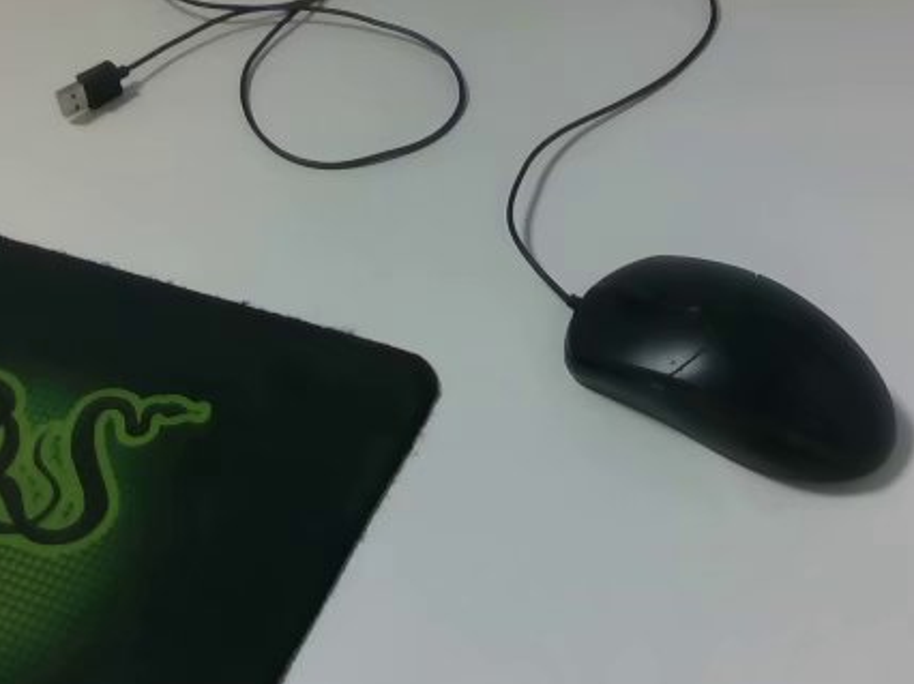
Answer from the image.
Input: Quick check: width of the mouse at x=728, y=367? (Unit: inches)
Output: around 2.3in
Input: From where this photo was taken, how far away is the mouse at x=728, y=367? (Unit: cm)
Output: around 41.4cm
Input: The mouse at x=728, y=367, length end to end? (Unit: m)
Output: around 0.111m
